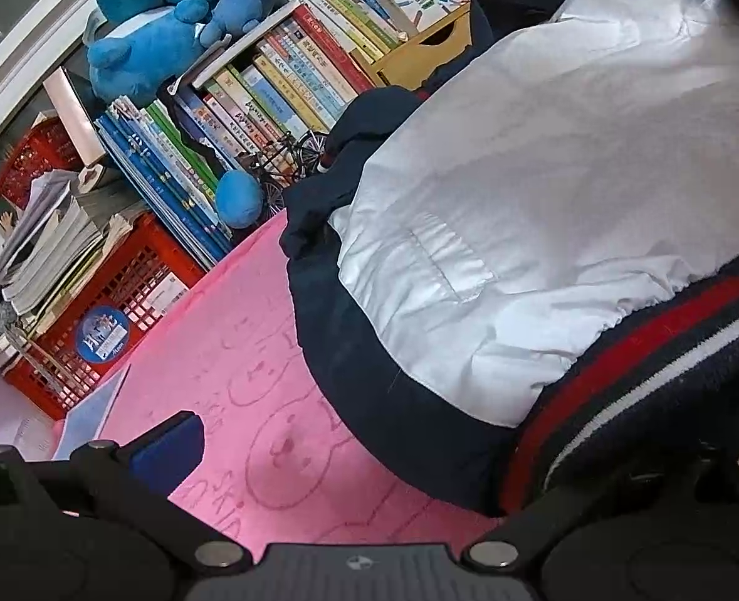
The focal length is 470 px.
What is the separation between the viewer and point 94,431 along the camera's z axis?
0.484 meters

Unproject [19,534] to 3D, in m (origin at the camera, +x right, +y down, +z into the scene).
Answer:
(-0.054, 0.036, 0.050)

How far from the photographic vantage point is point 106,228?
0.528m

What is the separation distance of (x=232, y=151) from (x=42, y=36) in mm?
478

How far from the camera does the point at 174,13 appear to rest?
53.7 cm

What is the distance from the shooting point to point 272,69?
0.614 m

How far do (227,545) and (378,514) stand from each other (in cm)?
11.6

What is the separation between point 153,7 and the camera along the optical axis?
0.540 m

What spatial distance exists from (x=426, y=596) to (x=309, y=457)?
171mm

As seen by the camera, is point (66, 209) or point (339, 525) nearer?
point (339, 525)

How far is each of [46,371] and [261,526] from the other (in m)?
0.582

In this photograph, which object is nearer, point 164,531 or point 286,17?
point 164,531

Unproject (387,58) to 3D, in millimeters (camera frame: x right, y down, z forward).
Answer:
(28, -350, 613)

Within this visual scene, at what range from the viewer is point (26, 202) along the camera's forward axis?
551 millimetres

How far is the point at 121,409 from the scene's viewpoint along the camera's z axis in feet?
1.552

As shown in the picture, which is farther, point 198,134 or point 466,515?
point 198,134

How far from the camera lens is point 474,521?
5.52 inches

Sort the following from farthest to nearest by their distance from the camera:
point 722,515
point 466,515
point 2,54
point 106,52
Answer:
1. point 2,54
2. point 106,52
3. point 466,515
4. point 722,515

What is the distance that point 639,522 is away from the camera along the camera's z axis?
58 millimetres

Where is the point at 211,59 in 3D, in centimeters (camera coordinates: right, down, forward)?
(-22.4, -34.5, 57.6)

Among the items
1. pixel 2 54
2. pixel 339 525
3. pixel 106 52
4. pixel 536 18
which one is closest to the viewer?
pixel 339 525

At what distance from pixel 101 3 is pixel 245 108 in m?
0.295

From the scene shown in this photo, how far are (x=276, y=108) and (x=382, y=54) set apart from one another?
0.192 meters
